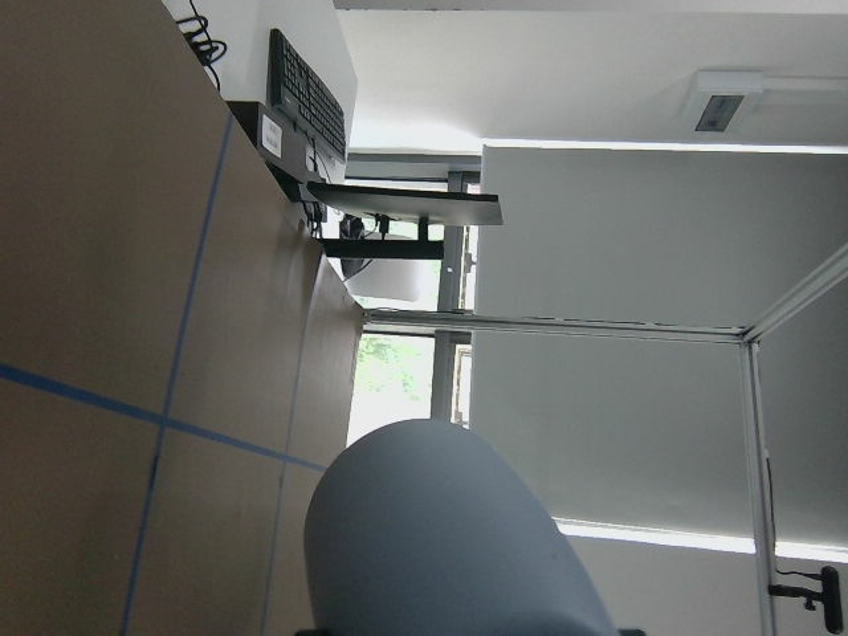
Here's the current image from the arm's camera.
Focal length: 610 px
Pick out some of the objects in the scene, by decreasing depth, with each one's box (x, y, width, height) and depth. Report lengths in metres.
- black keyboard: [268, 29, 78, 133], 1.250 m
- black computer box: [227, 101, 82, 99], 1.077 m

